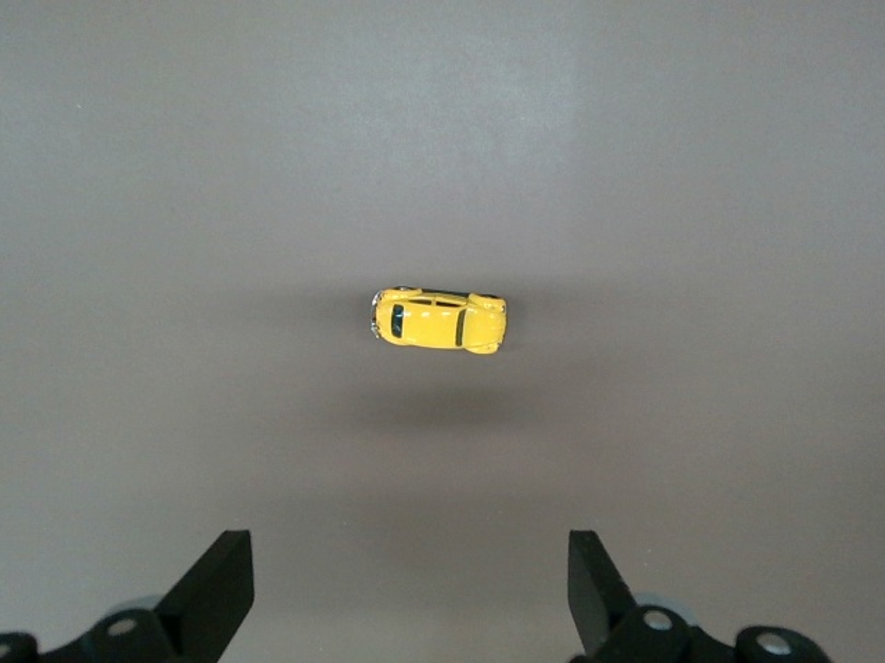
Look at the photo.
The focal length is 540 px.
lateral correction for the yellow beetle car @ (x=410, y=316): left
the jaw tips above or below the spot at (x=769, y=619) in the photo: above
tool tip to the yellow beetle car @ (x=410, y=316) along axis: 25.7 cm
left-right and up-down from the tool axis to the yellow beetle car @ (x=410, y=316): left by 1.9 cm; up by 5.6 cm
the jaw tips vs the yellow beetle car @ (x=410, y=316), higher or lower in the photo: lower
